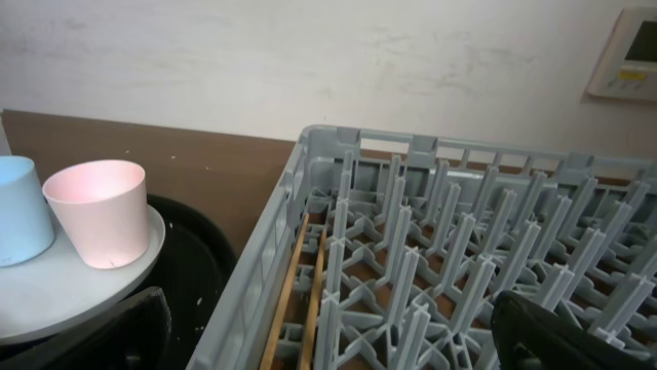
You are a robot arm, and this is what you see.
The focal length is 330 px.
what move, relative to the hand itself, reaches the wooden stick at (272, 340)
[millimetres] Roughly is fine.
left 40; down 138; forward 105

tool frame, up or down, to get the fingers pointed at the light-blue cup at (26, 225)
down

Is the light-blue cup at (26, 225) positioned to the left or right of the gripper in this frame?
left

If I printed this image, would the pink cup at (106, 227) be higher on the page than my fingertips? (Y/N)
Y

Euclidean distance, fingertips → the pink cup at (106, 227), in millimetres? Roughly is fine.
265

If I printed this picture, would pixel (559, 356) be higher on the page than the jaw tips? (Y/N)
N

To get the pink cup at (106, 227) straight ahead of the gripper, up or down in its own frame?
down

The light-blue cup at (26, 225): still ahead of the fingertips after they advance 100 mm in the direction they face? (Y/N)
Y

